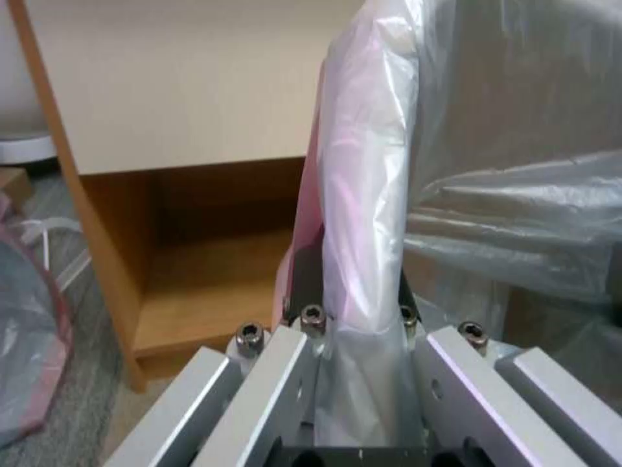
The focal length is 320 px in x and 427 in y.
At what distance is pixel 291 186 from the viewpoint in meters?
0.731

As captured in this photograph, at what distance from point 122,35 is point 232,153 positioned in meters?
0.127

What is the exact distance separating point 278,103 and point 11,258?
0.493m

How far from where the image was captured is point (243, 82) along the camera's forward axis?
32.0 cm

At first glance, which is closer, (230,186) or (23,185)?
(230,186)

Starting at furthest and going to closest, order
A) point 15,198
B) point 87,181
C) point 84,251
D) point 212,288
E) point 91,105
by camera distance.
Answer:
point 15,198, point 84,251, point 212,288, point 87,181, point 91,105

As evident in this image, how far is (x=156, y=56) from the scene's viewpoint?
291 millimetres

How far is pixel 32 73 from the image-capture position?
27.2 cm

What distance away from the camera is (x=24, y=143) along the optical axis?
83.0 centimetres

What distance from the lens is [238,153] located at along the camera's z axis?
0.354m

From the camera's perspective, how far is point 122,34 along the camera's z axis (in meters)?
0.276

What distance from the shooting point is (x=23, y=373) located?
17.22 inches

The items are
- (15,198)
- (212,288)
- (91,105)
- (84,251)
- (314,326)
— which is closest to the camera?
(314,326)

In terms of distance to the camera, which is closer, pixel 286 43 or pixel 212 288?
pixel 286 43

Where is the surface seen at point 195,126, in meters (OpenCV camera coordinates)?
(-0.121, -0.082, 0.328)

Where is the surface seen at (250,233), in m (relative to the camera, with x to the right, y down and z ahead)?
(-0.124, 0.001, 0.645)

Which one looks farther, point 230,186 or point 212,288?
point 230,186

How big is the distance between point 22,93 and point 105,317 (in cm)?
55.4

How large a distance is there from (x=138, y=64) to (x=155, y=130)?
0.160ft

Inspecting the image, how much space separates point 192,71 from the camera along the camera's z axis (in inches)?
11.95

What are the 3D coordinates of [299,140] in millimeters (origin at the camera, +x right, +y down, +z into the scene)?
(-14, -79, 363)

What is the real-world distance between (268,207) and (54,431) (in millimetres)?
455

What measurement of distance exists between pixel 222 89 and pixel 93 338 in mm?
444
